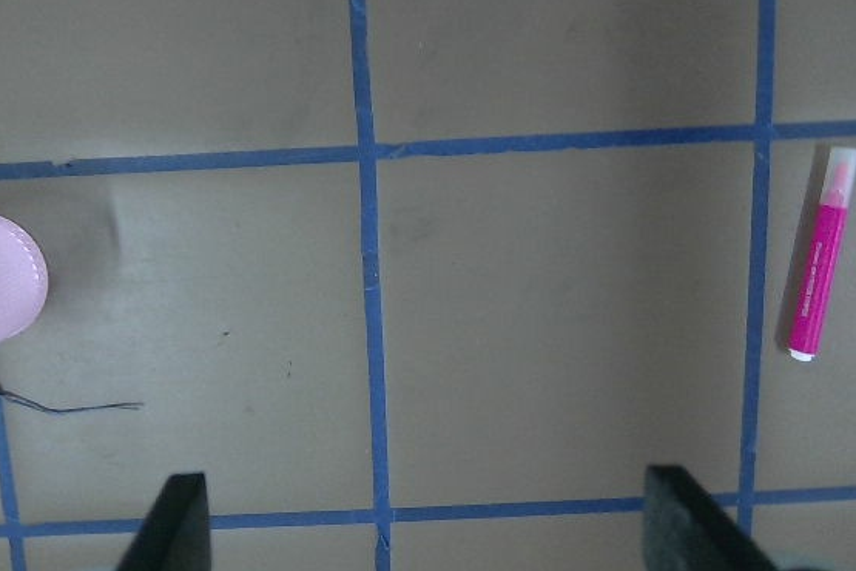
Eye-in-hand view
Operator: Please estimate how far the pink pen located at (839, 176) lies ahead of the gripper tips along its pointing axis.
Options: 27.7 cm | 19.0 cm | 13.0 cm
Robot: 27.7 cm
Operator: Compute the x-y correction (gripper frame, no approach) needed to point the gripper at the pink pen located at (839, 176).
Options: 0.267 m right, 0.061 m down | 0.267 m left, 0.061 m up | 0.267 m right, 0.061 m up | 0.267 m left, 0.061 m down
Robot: 0.267 m right, 0.061 m up
